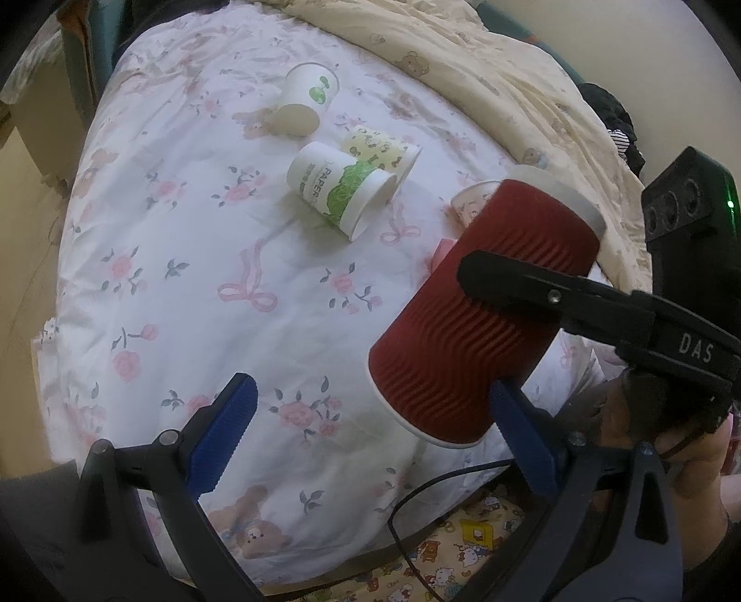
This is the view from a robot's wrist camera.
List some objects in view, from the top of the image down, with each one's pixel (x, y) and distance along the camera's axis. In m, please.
white green paper cup: [309, 89]; 0.242 m
white green paper cup: [384, 151]; 0.246 m
white green paper cup: [350, 192]; 0.212 m

